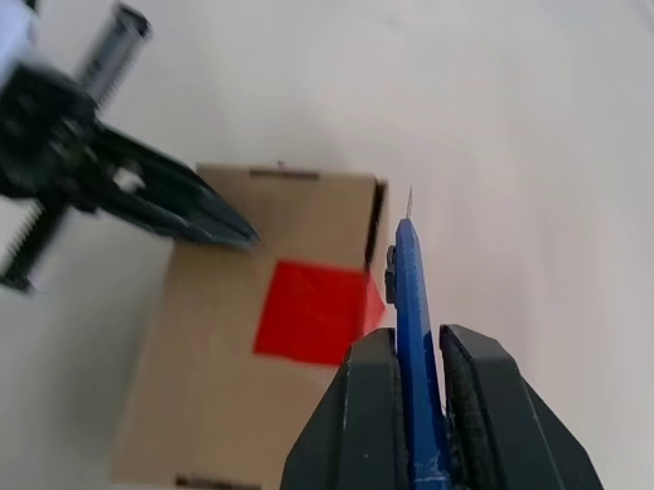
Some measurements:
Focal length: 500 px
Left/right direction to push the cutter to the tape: left.
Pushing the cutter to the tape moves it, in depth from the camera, farther
